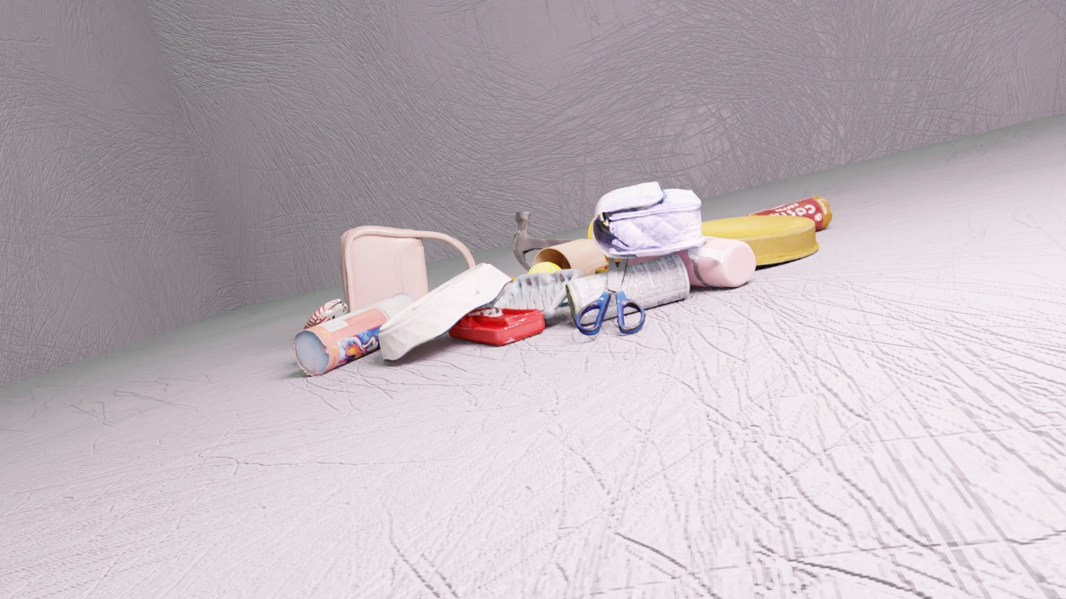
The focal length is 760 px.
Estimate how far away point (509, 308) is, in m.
1.02
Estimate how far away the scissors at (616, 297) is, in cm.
89.1
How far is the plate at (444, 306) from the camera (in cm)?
104.9
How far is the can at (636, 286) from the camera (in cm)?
95.1
